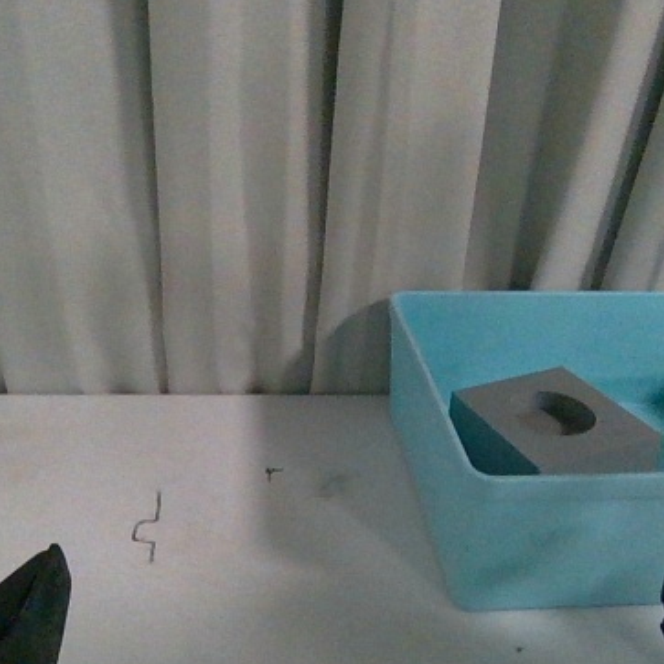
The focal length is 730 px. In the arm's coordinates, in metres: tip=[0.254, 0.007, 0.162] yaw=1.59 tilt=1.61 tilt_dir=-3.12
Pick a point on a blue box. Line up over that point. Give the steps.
Blue box: at (578, 540)
Spot straight below the gripper: below the picture
Offset right in the picture ≈ 0.154 m
Offset up in the picture ≈ 0.226 m
Picture right, in the arm's axes = (cos(yaw), sin(yaw)) = (cos(1.59), sin(1.59)) = (-0.019, 1.000)
Picture up, in the arm's axes = (-sin(yaw), cos(yaw)) = (-1.000, -0.019)
Move = offset right · picture right + offset up · picture up = 0.154 · (-0.019, 1.000) + 0.226 · (-1.000, -0.019) = (-0.229, 0.150) m
Goal = tip + move = (0.254, 0.007) + (-0.229, 0.150) = (0.025, 0.157) m
Distance to move = √((-0.229)² + 0.150²) = 0.274 m
Lined up already (within 0.02 m)? 0.274 ≥ 0.02, so no
